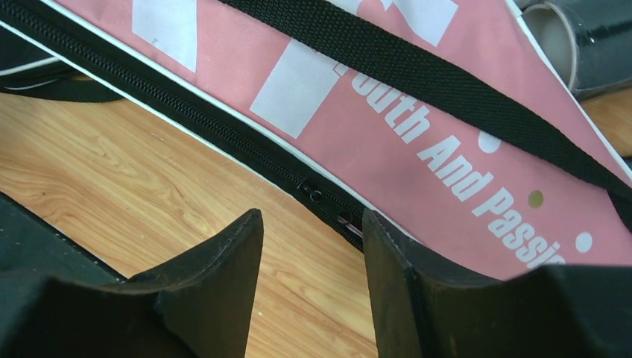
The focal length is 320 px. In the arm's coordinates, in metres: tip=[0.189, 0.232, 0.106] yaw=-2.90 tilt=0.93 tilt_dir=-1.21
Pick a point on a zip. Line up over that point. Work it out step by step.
Zip: at (340, 212)
Going straight down, the gripper lands at: (325, 206)
Gap right in the image ≈ 0.016 m
Gap up in the image ≈ 0.000 m
Image right, in the arm's axes = (cos(yaw), sin(yaw)) = (cos(-2.90), sin(-2.90)) = (-0.971, -0.239)
Image up, in the arm's axes = (-sin(yaw), cos(yaw)) = (0.239, -0.971)
Move = gap right * image right + gap up * image up = 0.016 * (-0.971, -0.239) + 0.000 * (0.239, -0.971) = (-0.016, -0.004) m
New position = tip + move = (0.189, 0.232) + (-0.016, -0.004) = (0.173, 0.228) m
Distance to move = sqrt((-0.016)^2 + (-0.004)^2) = 0.016 m
Lined up before the move (within 0.02 m)? 0.016 < 0.02, so yes
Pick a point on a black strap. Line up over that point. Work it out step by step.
Black strap: at (332, 31)
Going straight down, the gripper lands at: (325, 206)
Gap right in the image ≈ 0.016 m
Gap up in the image ≈ 0.082 m
Image right, in the arm's axes = (cos(yaw), sin(yaw)) = (cos(-2.90), sin(-2.90)) = (-0.971, -0.239)
Image up, in the arm's axes = (-sin(yaw), cos(yaw)) = (0.239, -0.971)
Move = gap right * image right + gap up * image up = 0.016 * (-0.971, -0.239) + 0.082 * (0.239, -0.971) = (0.004, -0.083) m
New position = tip + move = (0.189, 0.232) + (0.004, -0.083) = (0.193, 0.149) m
Distance to move = sqrt(0.004^2 + (-0.083)^2) = 0.083 m
Lined up before the move (within 0.02 m)? 0.083 >= 0.02, so no
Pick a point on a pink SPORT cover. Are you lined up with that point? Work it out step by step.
Pink SPORT cover: at (481, 201)
Going straight down, the gripper lands at: (325, 206)
Gap right in the image ≈ 0.091 m
Gap up in the image ≈ 0.006 m
Image right, in the arm's axes = (cos(yaw), sin(yaw)) = (cos(-2.90), sin(-2.90)) = (-0.971, -0.239)
Image up, in the arm's axes = (-sin(yaw), cos(yaw)) = (0.239, -0.971)
Move = gap right * image right + gap up * image up = 0.091 * (-0.971, -0.239) + 0.006 * (0.239, -0.971) = (-0.087, -0.028) m
New position = tip + move = (0.189, 0.232) + (-0.087, -0.028) = (0.102, 0.204) m
Distance to move = sqrt((-0.087)^2 + (-0.028)^2) = 0.091 m
Lined up (within 0.02 m)? 0.091 >= 0.02, so no
